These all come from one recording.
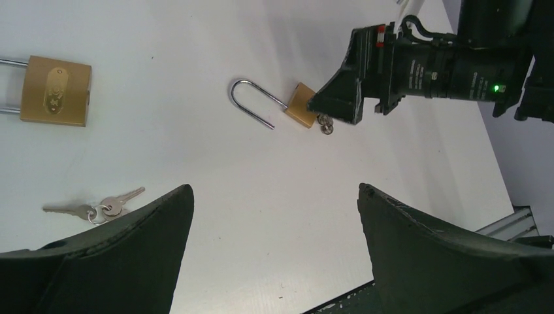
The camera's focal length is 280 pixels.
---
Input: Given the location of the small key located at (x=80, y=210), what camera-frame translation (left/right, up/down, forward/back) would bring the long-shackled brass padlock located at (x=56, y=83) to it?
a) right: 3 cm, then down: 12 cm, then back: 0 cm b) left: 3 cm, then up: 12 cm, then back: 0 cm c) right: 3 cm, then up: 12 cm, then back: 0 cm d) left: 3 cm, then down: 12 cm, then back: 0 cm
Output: a)
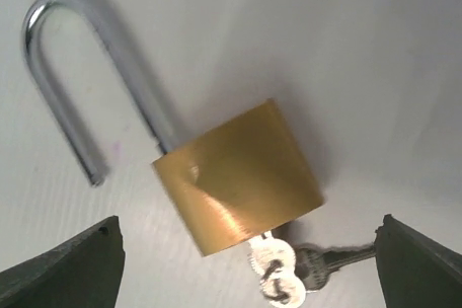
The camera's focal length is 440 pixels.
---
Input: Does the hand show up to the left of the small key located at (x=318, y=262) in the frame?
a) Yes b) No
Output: a)
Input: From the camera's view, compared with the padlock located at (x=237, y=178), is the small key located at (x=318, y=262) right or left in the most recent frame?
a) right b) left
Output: a)
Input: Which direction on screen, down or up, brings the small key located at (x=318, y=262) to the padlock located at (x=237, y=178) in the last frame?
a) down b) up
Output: b)
